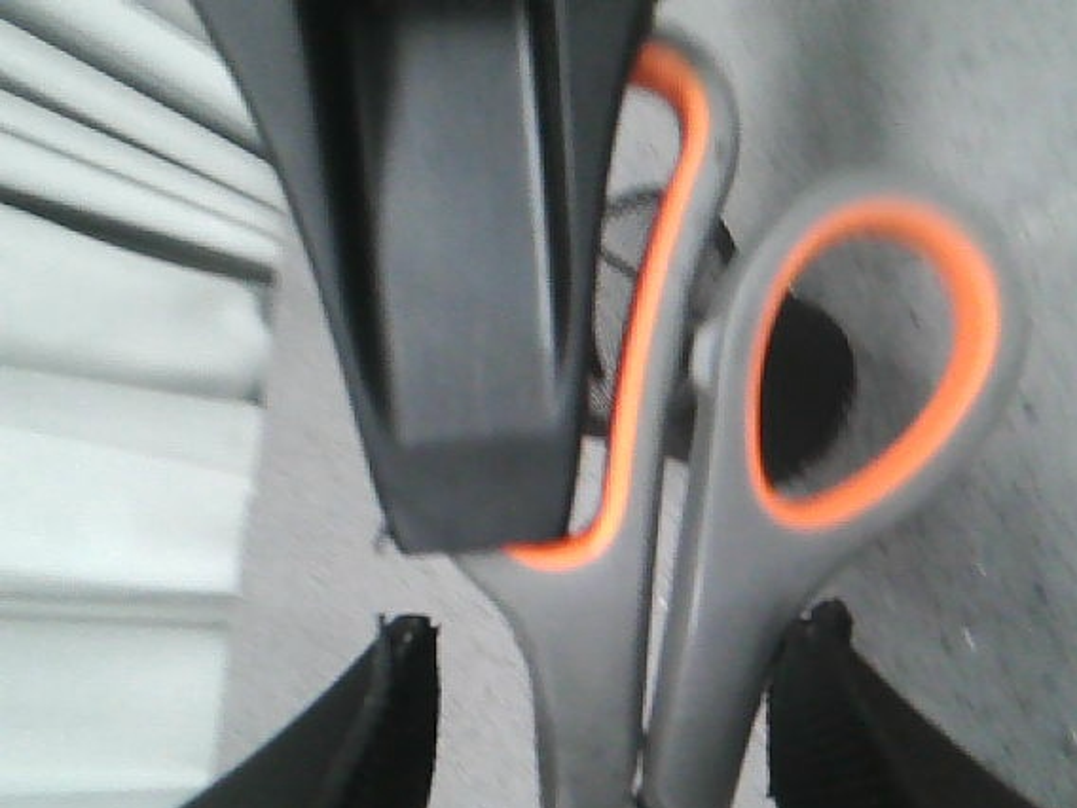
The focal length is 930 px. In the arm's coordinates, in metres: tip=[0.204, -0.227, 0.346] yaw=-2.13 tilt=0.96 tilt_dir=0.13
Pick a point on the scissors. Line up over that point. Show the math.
Scissors: at (759, 532)
Where the gripper would land: (604, 683)
Error right in the image ≈ 0.023 m
Error up in the image ≈ 0.016 m
Image right, in the arm's axes = (cos(yaw), sin(yaw)) = (cos(-2.13), sin(-2.13)) = (-0.531, -0.848)
Image up, in the arm's axes = (-sin(yaw), cos(yaw)) = (0.848, -0.531)
Move = error right × image right + error up × image up = 0.023 × (-0.531, -0.848) + 0.016 × (0.848, -0.531) = (0.001, -0.028) m
New position = tip + move = (0.204, -0.227) + (0.001, -0.028) = (0.205, -0.255) m
Distance to move = √(0.001² + (-0.028)²) = 0.028 m
Lined up before moving (within 0.02 m)? 0.028 ≥ 0.02, so no
